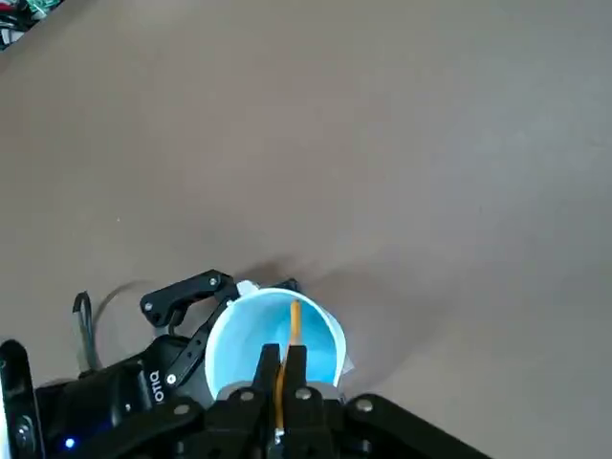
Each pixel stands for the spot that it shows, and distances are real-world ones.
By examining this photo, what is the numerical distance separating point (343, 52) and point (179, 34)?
0.164 metres

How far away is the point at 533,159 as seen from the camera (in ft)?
0.854

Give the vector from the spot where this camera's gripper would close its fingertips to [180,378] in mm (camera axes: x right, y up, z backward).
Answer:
(-71, -37, -74)

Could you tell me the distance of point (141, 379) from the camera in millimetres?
233

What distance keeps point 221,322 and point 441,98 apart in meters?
0.228

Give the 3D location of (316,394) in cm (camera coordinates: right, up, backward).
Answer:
(0.3, -4.7, -10.7)

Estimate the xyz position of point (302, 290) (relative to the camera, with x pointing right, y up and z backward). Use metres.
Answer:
(-0.004, -0.046, -0.287)

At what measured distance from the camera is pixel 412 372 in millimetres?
260

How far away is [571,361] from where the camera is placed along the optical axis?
0.237 m

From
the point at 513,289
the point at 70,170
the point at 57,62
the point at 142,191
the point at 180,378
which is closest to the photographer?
the point at 180,378

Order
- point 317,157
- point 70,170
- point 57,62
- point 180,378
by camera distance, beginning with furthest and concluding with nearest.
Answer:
point 57,62
point 70,170
point 317,157
point 180,378

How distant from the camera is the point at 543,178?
0.843 feet

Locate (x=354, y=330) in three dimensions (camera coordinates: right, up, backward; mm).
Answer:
(35, -73, -274)

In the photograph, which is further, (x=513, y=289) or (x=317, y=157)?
(x=317, y=157)

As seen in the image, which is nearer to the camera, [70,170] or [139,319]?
[139,319]

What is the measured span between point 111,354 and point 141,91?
245 millimetres

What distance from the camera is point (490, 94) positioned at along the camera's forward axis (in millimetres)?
274

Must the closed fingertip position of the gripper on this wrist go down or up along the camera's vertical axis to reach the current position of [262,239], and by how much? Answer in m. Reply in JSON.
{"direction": "up", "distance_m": 0.048}

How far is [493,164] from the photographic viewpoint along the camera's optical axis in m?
0.266

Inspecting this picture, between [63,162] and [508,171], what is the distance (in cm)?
40.0

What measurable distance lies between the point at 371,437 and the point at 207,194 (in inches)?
10.28

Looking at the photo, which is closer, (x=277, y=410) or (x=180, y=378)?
(x=277, y=410)

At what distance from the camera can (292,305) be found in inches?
8.07

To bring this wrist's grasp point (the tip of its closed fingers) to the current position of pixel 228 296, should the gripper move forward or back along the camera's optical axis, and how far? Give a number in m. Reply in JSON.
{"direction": "forward", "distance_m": 0.085}

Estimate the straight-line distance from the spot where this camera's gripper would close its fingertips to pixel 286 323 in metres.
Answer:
0.099

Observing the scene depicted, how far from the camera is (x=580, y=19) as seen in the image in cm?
26.6

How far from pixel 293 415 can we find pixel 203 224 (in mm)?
241
